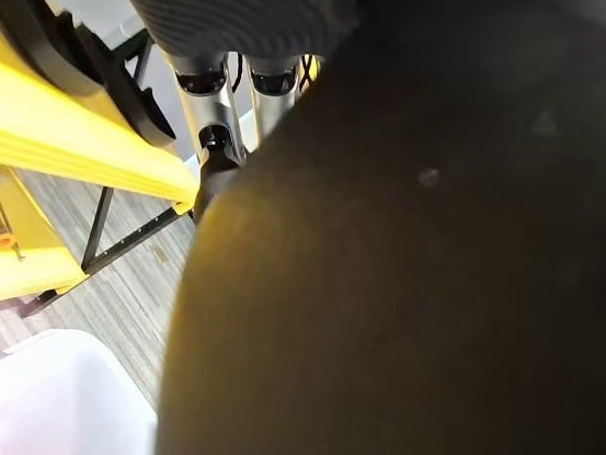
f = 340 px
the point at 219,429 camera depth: 4 centimetres.
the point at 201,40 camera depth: 8 centimetres.
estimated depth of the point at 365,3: 6 centimetres.
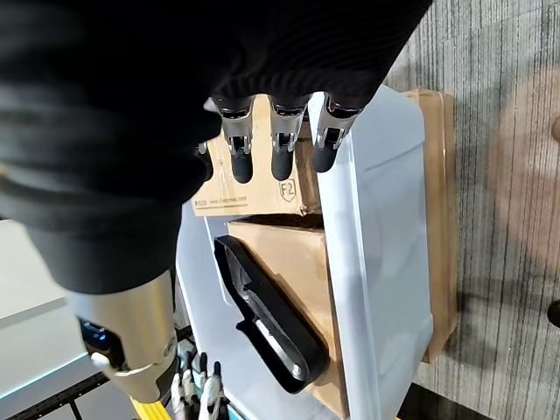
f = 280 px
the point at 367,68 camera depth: 7 centimetres.
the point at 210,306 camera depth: 57 centimetres.
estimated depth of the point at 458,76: 49 centimetres.
